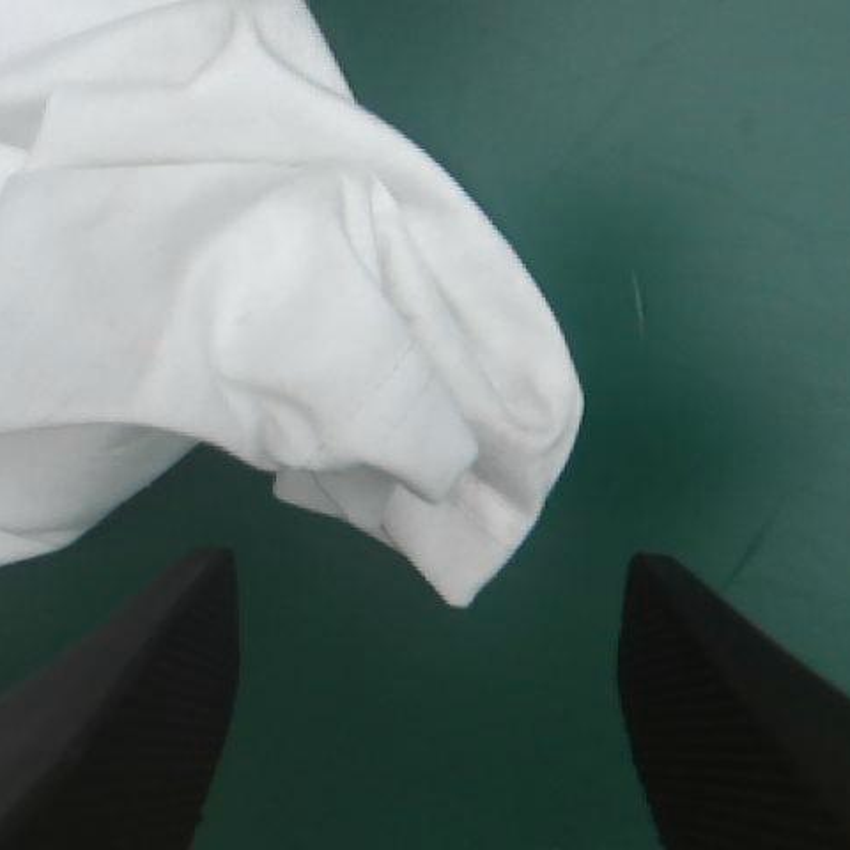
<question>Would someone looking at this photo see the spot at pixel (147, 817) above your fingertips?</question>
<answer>no</answer>
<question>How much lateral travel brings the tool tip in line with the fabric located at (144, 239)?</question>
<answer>left by 4.7 cm</answer>
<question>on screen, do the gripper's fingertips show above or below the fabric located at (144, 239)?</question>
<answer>below</answer>
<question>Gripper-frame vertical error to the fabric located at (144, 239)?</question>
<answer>up by 4.4 cm</answer>
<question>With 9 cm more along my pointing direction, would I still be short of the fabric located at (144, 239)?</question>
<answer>no</answer>
